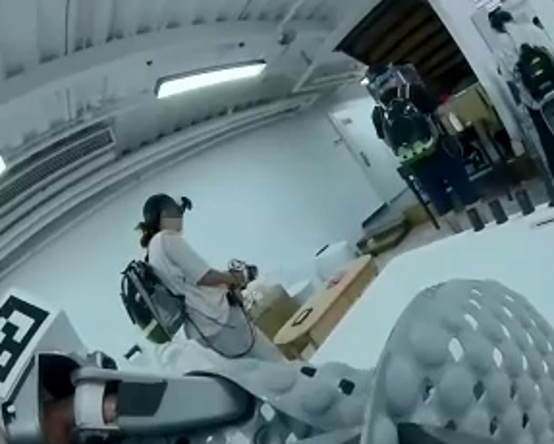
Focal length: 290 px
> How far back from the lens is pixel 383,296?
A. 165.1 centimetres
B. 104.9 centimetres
B.
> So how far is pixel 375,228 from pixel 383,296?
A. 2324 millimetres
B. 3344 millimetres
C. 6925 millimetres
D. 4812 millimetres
B.
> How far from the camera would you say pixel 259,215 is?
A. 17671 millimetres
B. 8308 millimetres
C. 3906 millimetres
C.
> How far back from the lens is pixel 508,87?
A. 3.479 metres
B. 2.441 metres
B.
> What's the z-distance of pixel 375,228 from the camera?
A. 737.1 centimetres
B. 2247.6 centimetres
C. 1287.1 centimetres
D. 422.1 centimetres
D.
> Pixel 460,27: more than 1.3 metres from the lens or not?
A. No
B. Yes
B.
